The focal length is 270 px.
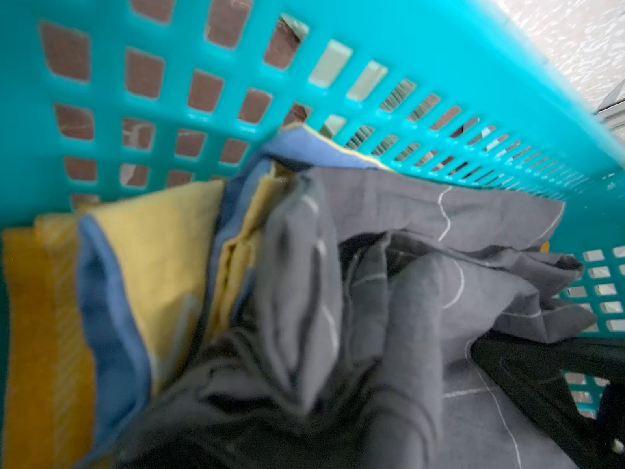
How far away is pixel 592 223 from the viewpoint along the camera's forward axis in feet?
0.673

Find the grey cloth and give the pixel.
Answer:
(387, 250)

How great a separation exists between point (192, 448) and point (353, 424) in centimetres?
3.7

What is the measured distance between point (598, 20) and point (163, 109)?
1.634ft

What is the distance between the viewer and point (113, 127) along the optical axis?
5.9 cm

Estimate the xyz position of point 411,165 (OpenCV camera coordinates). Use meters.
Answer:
(0.039, -0.026, 0.113)

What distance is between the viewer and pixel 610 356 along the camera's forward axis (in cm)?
15.2

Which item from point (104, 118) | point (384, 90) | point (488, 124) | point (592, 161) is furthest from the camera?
point (592, 161)

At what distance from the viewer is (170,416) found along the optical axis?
2.24 inches

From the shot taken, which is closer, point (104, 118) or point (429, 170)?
point (104, 118)

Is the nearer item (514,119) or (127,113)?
(127,113)

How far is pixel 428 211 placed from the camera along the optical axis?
0.117 metres

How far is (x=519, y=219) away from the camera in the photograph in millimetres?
151

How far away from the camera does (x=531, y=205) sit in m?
0.155

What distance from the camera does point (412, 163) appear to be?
0.112 m

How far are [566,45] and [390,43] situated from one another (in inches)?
18.06

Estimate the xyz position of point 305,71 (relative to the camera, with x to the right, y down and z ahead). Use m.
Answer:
(-0.002, -0.036, 0.064)

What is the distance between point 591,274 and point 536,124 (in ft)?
0.537
